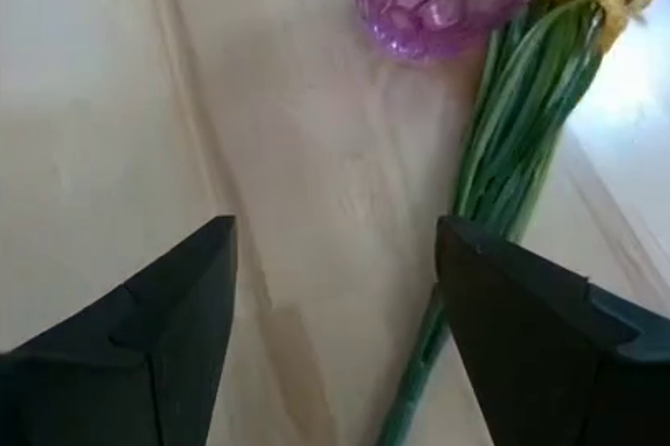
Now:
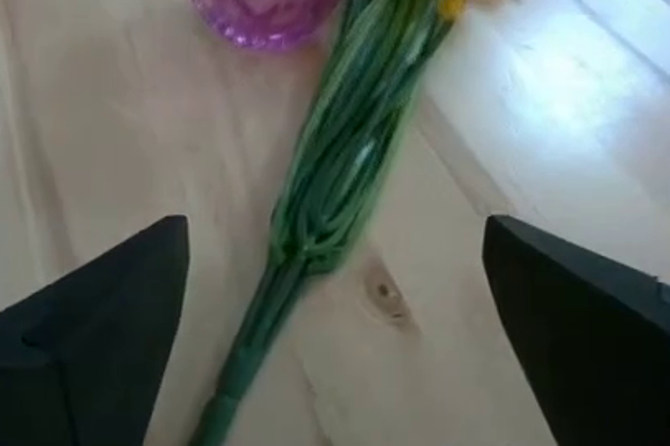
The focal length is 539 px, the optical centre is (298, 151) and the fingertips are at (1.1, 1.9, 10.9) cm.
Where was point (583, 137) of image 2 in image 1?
out of view
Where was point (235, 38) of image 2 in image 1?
[394, 47]
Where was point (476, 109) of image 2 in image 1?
[607, 143]
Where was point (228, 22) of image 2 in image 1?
[388, 30]
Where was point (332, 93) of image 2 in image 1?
[495, 119]
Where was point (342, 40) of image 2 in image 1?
[501, 65]
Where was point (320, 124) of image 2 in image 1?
[485, 150]
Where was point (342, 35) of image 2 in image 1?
[499, 59]
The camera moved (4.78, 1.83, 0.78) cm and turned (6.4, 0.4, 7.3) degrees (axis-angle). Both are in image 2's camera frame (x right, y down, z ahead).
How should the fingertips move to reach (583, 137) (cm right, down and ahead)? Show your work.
In image 1: out of view, so can't triangulate
Depth ≈ 17.5 cm
Right of the camera = (x - centre x) · depth / focal length = (583 - 298) · 17.5 / 539 = 9.3 cm
Down from the camera = (y - centre y) · depth / focal length = (137 - 151) · 17.5 / 539 = -0.5 cm
From the fingertips = (right, down, depth) - fingertips = (9.3, -0.5, 17.5) - (1.1, 1.9, 10.9) = (8.2, -2.4, 6.6) cm
Is that point where the fingertips would close? no
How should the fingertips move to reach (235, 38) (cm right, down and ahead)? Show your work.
In image 1: (394, 47)
Lens distortion: small
With the camera's turn undone = (394, 47) rotated by (-6.4, -0.4, -7.3) degrees = (379, 97)
Disparity in x = 379 - 235 = 144 px
Pixels from centre = 379 - 298 = 81 px
Depth = (focal length · move right - pixels from centre · move ahead) / disparity = (539 · 4.78 - 81 · 0.78) / 144 = (2576.42 - 63.18) / 144 = 2513.24 / 144 = 17.5 cm
Right of the camera = (x - centre x) · depth / focal length = (235 - 298) · 17.5 / 539 = -2.0 cm
Down from the camera = (y - centre y) · depth / focal length = (38 - 151) · 17.5 / 539 = -3.7 cm
From the fingertips = (right, down, depth) - fingertips = (-2.0, -3.7, 17.5) - (1.1, 1.9, 10.9) = (-3.1, -5.6, 6.6) cm
Is that point where the fingertips would close? no
